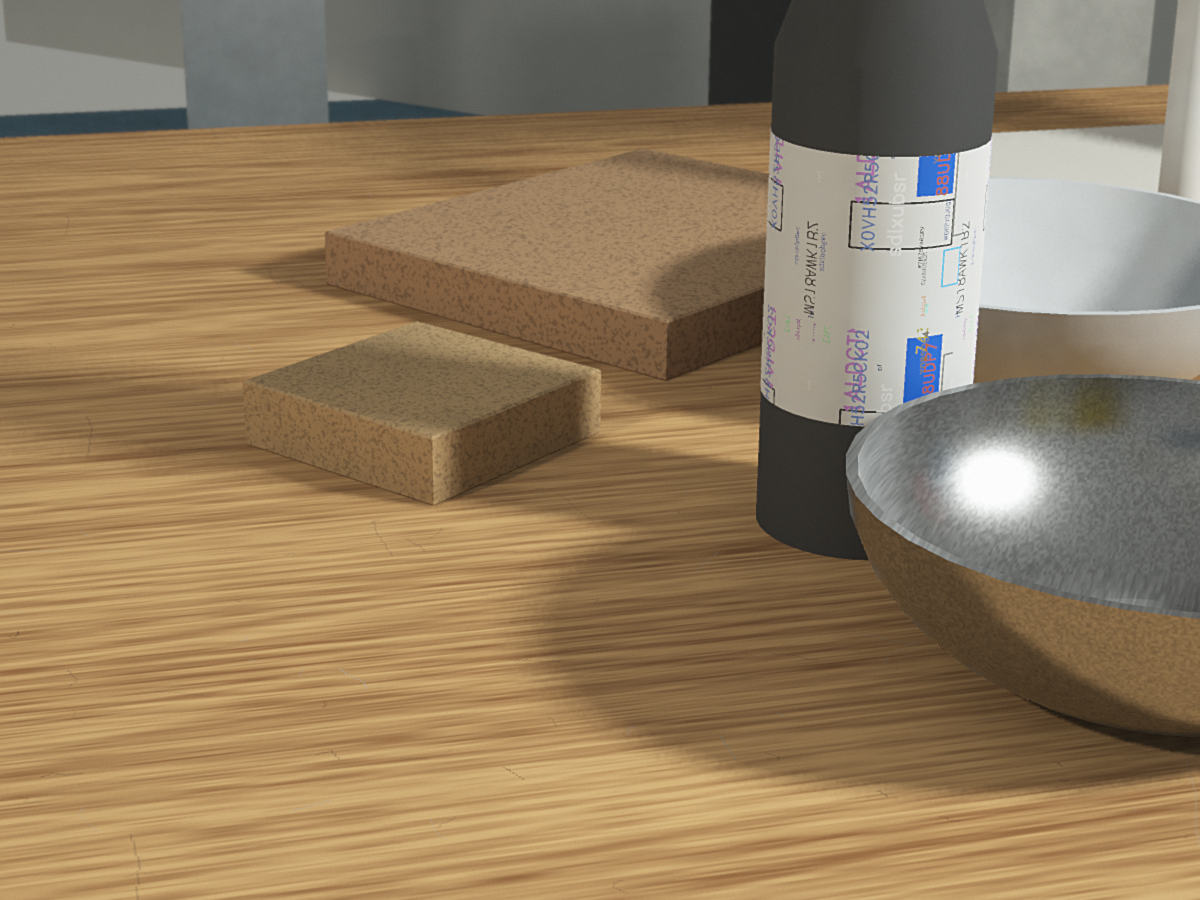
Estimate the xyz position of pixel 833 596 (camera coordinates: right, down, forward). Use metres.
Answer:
(0.063, 0.040, 0.568)

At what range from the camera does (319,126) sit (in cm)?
110.3

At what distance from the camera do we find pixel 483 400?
64.6 cm

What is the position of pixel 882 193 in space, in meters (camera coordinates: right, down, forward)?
(0.074, -0.067, 0.553)

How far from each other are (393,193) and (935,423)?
0.458 metres

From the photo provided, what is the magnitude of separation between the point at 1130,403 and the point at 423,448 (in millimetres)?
202

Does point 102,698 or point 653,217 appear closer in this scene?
point 102,698

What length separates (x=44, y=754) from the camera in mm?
484

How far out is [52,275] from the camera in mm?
843

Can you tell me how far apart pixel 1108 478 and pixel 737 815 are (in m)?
0.180

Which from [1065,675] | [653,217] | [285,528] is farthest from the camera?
[653,217]

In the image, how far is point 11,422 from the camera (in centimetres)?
68.7

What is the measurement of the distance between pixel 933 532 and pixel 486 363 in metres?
0.180

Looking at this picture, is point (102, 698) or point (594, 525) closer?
point (102, 698)

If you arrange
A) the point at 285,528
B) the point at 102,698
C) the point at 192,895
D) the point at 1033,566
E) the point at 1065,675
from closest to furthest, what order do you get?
the point at 192,895 → the point at 1065,675 → the point at 102,698 → the point at 1033,566 → the point at 285,528

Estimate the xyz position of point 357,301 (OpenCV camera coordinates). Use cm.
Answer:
(-9.4, -5.7, 81.5)

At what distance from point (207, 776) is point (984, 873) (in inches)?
6.82

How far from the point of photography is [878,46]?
0.541m

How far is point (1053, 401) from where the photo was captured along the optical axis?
58.4cm

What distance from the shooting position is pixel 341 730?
496 millimetres

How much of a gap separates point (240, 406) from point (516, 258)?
5.45 inches

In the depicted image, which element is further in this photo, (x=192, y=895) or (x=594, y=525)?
(x=594, y=525)

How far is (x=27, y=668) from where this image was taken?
20.64 inches
